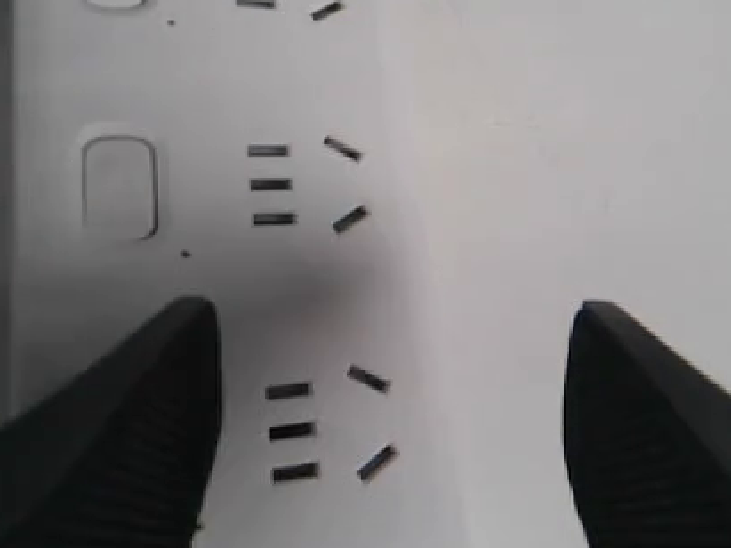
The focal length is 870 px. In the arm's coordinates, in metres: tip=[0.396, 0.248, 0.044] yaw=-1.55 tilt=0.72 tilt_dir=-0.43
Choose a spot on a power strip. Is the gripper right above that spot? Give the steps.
Power strip: pixel (205, 145)
Where the gripper would land: (324, 410)
Gap right in the picture ≈ -0.023 m
Gap up in the picture ≈ 0.045 m
Picture right, in the arm's axes = (cos(yaw), sin(yaw)) = (cos(-1.55), sin(-1.55)) = (0.021, -1.000)
Picture up, in the arm's axes = (-sin(yaw), cos(yaw)) = (1.000, 0.021)
Move = gap right × picture right + gap up × picture up = -0.023 × (0.021, -1.000) + 0.045 × (1.000, 0.021) = (0.045, 0.024) m
Target = tip + move = (0.396, 0.248) + (0.045, 0.024) = (0.441, 0.272) m
Length of the move = √(0.045² + 0.024²) = 0.051 m
Lined up (within 0.02 m)? 0.051 ≥ 0.02, so no
